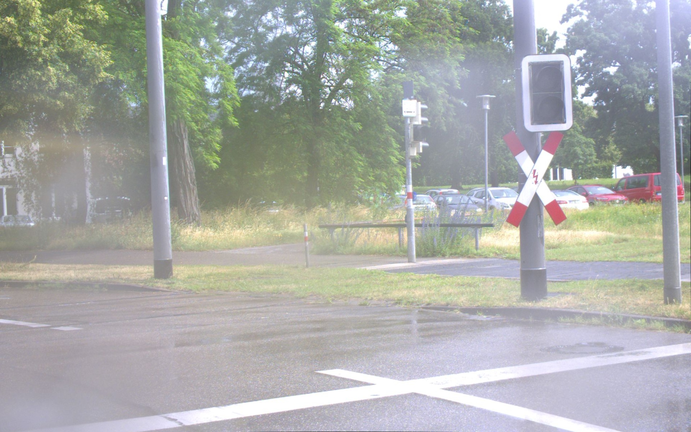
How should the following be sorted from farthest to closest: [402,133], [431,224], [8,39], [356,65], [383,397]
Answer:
[402,133] → [356,65] → [431,224] → [8,39] → [383,397]

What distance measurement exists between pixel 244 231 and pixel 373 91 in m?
9.51

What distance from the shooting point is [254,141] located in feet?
152

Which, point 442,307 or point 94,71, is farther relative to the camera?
point 94,71

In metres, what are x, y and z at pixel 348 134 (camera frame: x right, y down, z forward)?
(0.18, -2.55, 41.34)

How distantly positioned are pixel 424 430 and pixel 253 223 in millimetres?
28213

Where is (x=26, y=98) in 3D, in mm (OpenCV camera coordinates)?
(-6631, -2363, 25847)

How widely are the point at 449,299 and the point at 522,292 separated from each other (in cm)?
177

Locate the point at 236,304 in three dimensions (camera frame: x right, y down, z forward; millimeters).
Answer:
(-1531, 1324, 17633)

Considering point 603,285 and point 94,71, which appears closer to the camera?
point 603,285

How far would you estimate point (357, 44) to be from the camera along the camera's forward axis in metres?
40.6

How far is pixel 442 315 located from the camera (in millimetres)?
16374

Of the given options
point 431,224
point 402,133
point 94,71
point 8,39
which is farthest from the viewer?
point 402,133

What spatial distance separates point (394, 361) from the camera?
37.0ft

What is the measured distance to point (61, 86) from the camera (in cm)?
2595

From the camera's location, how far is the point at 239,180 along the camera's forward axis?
4593 cm

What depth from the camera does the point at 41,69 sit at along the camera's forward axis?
2582 centimetres

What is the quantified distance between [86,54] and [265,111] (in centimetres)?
1787

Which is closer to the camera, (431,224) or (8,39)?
(8,39)

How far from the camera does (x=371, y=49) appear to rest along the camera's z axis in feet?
133

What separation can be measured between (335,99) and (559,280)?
71.6 feet

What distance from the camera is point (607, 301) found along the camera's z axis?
1561cm

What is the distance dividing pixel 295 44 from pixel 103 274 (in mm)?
19910
